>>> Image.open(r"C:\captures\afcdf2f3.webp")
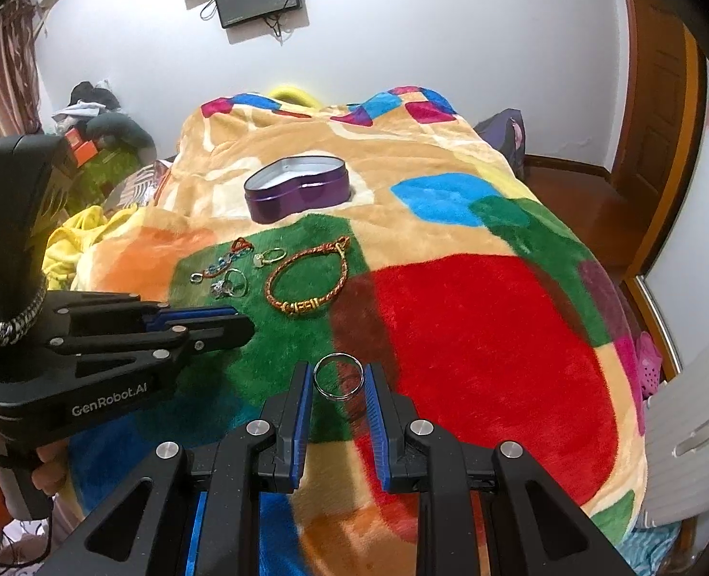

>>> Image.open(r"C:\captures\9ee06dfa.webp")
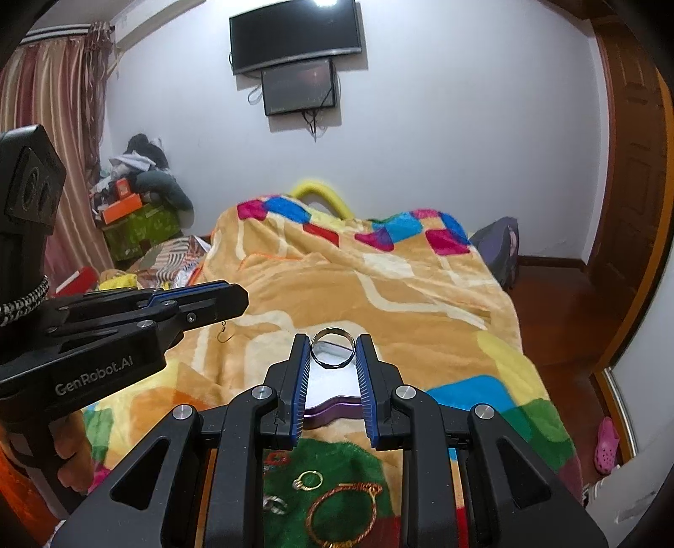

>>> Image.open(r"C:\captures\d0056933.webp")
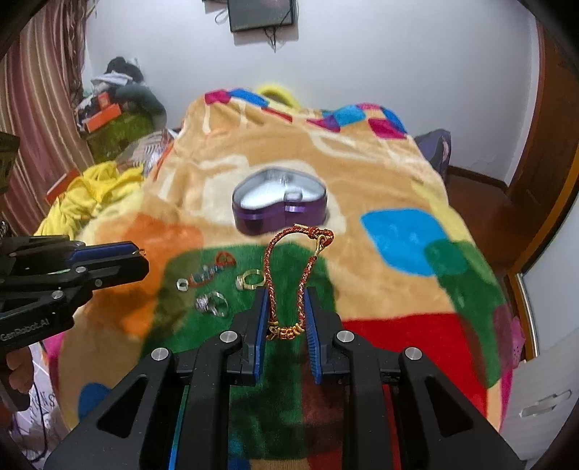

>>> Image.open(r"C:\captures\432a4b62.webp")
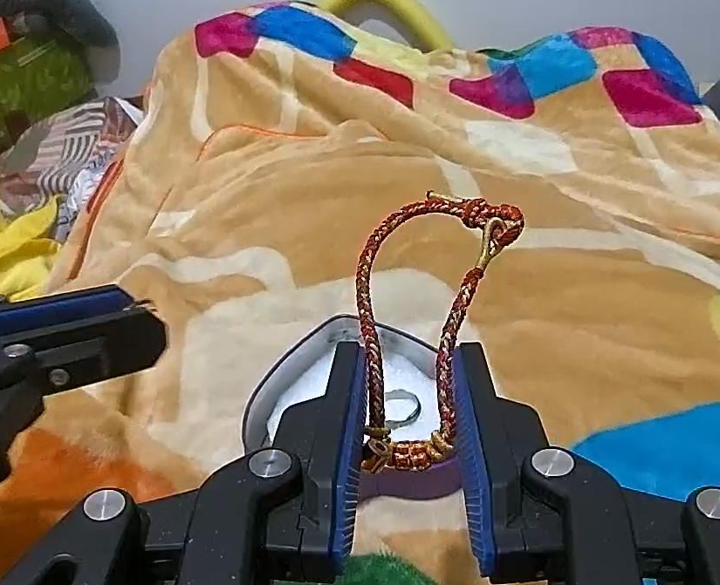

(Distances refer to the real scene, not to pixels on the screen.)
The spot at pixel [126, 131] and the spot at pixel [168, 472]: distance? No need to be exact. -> About 91 cm, straight-line.
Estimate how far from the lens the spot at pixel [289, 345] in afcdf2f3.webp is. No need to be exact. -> Its depth is about 16 cm.
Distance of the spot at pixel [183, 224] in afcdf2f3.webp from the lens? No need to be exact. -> The spot at pixel [183, 224] in afcdf2f3.webp sits about 27 cm away.
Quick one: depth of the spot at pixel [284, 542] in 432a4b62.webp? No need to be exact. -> About 7 cm from the camera.
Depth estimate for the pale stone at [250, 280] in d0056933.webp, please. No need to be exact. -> Around 19 cm.
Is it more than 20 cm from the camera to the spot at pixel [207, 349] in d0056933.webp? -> No.
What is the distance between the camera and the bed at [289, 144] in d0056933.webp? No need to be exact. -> 35 cm from the camera.
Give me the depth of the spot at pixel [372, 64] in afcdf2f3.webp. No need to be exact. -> Maybe 116 cm.
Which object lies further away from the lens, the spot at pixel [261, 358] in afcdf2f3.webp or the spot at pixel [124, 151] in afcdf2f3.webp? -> The spot at pixel [124, 151] in afcdf2f3.webp.
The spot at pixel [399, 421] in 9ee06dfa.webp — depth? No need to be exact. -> 7 cm from the camera.
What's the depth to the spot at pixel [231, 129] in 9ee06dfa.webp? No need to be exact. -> The spot at pixel [231, 129] in 9ee06dfa.webp sits about 133 cm away.
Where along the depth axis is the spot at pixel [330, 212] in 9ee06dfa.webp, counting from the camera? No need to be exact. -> Maybe 151 cm.
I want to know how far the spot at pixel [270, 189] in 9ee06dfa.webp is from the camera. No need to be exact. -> Its depth is about 151 cm.
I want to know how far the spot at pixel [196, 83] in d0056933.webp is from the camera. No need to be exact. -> It's about 125 cm away.
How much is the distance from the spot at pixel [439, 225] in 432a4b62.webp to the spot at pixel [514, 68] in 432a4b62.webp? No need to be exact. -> 47 cm or so.
